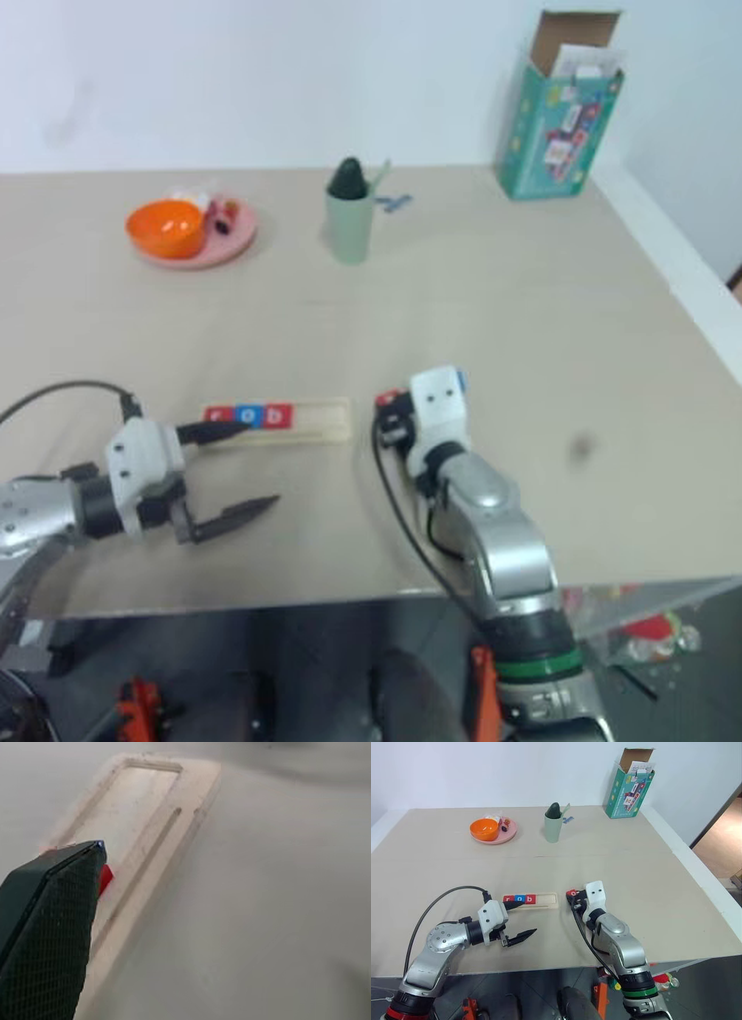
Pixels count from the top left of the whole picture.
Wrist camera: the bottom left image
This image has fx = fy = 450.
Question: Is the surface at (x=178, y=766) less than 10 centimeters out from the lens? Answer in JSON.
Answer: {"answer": false}

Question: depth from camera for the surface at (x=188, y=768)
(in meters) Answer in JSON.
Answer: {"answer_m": 0.201}

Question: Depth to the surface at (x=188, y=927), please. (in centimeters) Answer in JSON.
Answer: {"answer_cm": 15.4}

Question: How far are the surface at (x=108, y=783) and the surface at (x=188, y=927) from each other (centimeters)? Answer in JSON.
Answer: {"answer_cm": 9.3}

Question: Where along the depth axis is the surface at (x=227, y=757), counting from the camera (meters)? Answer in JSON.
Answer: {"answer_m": 0.204}

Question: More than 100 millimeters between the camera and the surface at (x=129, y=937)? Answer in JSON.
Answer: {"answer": true}

